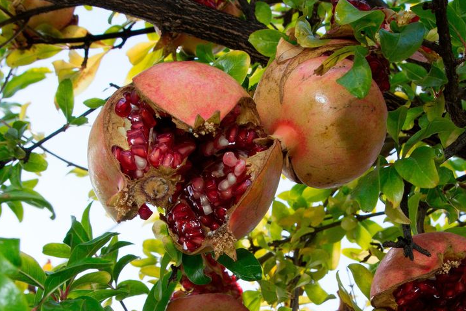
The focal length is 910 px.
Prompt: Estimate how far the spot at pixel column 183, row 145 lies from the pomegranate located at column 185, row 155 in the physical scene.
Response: ~0.006 meters

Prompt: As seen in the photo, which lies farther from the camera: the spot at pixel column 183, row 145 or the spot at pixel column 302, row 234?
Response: The spot at pixel column 302, row 234 sits farther back.

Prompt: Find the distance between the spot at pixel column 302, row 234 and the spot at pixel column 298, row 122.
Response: My estimate is 0.271 meters.

